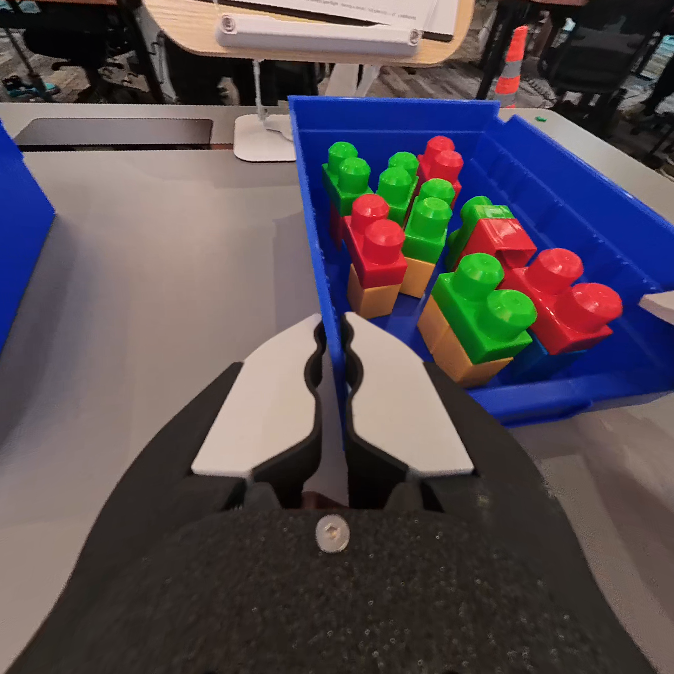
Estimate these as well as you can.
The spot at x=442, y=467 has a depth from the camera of 6.4 cm.
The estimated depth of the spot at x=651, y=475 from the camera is 18.3 cm.
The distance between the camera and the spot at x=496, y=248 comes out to 20.3 cm.
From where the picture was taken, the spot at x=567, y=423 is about 20.0 cm away.
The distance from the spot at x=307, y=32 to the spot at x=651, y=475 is 46.3 cm.
